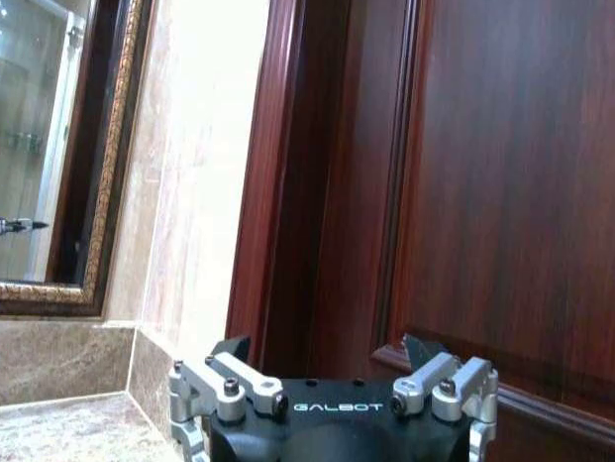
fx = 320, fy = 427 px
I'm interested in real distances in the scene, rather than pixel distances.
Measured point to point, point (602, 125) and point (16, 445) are 87.3 centimetres apart.
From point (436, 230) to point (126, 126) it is 68.0 centimetres.
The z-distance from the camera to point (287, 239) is 52.1 centimetres.
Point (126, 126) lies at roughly 73.9 centimetres from the camera.
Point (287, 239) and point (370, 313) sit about 15.6 centimetres from each other.
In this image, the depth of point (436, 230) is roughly 44.0 centimetres.
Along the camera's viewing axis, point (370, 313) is 49.0 centimetres out.
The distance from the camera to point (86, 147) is 159.8 centimetres.
